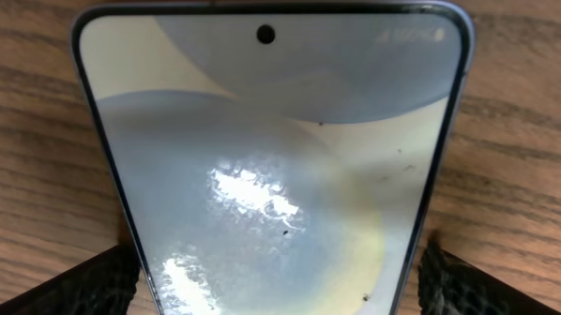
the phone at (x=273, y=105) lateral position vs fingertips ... 1 mm to the left
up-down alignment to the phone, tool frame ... 51 mm up
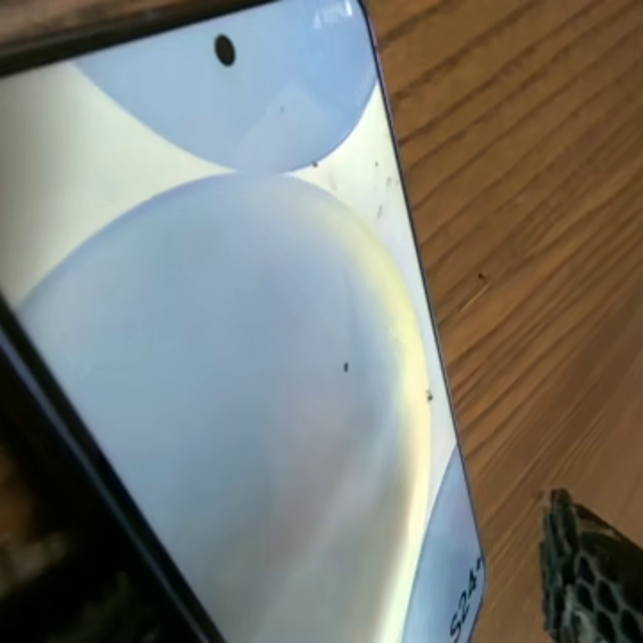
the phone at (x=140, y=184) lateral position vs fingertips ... 30 mm to the left
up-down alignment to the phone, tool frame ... 56 mm up
